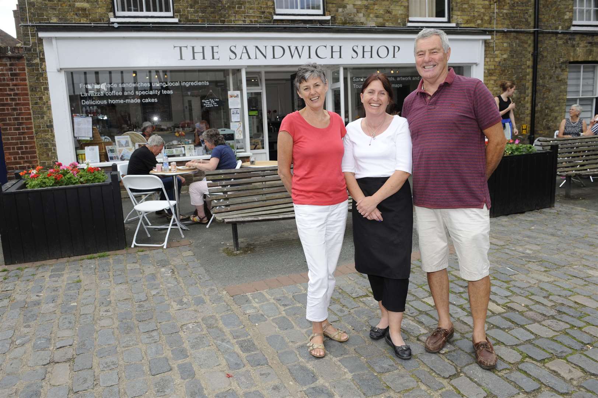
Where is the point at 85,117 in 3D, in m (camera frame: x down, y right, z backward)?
(-1.70, -4.42, -9.67)

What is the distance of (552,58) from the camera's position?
42.2 ft

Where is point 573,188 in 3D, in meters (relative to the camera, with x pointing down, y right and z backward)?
(-0.21, 5.59, -9.52)

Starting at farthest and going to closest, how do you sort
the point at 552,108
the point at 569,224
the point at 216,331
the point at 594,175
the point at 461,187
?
the point at 552,108, the point at 594,175, the point at 569,224, the point at 216,331, the point at 461,187

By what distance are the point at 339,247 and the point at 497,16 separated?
37.0 feet

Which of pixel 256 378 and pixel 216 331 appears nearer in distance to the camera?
pixel 256 378

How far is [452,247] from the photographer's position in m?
5.74

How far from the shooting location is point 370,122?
3.19 m

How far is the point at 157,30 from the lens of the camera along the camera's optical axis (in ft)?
31.4

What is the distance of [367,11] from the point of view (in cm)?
1104

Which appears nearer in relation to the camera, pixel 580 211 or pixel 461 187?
pixel 461 187

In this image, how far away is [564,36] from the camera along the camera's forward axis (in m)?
12.9

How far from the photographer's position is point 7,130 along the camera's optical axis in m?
9.02

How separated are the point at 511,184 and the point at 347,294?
4.13 m

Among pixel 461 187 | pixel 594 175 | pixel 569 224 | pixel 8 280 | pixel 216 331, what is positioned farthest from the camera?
pixel 594 175

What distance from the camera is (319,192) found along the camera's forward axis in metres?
3.22

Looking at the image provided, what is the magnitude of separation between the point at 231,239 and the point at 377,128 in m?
3.76

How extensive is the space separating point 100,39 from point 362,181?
807 cm

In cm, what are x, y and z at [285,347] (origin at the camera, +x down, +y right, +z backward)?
(111, -10, -349)

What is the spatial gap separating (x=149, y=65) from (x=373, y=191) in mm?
7951

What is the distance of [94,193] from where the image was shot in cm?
586

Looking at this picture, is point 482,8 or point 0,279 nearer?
point 0,279

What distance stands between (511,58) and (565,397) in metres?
11.6
